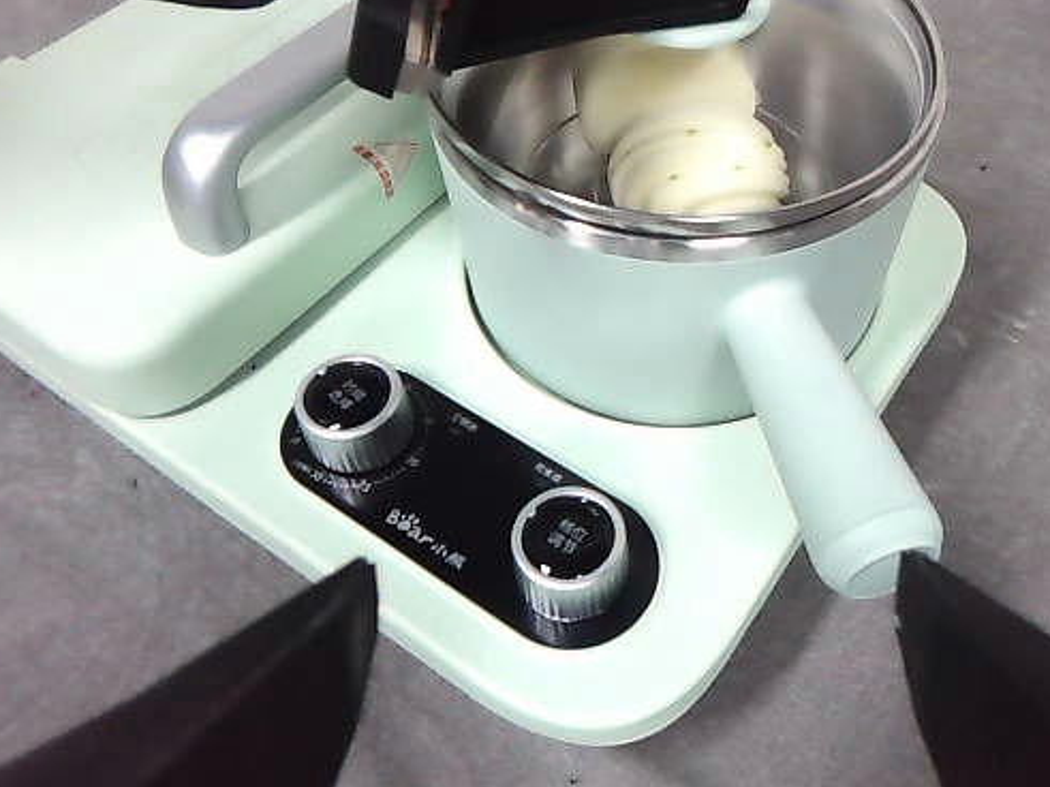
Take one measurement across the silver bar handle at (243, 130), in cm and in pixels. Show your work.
Physical span ≈ 7.9 cm
Opposite edges: (180, 236), (303, 32)
Span in pixels = √((303 − 180)² + (236 − 32)²) = 238 px
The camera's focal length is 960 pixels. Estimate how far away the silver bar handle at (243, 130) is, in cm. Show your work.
Depth = focal length × physical span / span in pixels = 960 × 7.9 / 238 = 31.9 cm
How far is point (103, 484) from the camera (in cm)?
36.1
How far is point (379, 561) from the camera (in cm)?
28.4
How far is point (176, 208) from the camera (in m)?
0.30
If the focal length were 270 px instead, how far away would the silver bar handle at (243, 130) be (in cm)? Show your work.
Depth = focal length × physical span / span in pixels = 270 × 7.9 / 238 = 9.0 cm
